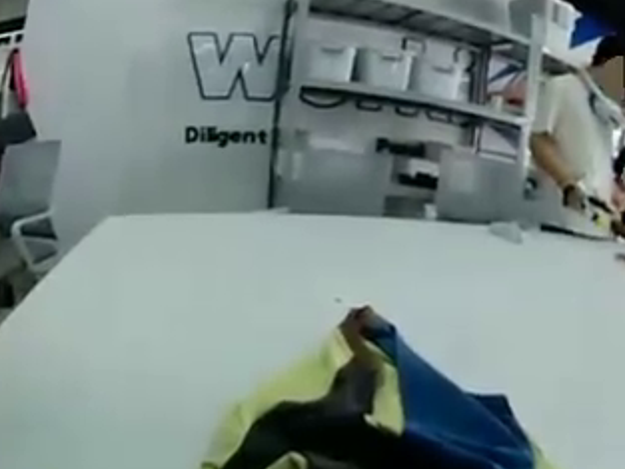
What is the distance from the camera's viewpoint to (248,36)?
2.54m

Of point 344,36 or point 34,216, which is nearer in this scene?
point 34,216

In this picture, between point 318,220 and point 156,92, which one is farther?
point 156,92

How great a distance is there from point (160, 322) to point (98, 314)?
0.09 meters

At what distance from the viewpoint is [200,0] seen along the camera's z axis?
2.37 m

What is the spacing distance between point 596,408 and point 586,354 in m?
0.14

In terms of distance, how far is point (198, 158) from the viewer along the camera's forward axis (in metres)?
2.64

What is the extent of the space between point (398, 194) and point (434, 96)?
62.1 centimetres

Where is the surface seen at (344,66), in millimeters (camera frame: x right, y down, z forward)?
(164, -922, 2187)

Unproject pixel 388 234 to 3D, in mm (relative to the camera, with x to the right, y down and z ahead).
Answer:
(185, -2, 1028)

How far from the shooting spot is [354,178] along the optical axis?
2.10m

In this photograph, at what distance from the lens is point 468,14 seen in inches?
110.79

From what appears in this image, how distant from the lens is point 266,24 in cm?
254.3

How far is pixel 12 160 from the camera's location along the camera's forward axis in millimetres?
1777

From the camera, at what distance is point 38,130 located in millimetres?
2206

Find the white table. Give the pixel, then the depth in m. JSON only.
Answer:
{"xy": [118, 352], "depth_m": 0.417}

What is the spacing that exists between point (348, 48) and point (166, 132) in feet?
4.00

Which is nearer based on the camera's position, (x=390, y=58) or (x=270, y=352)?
(x=270, y=352)
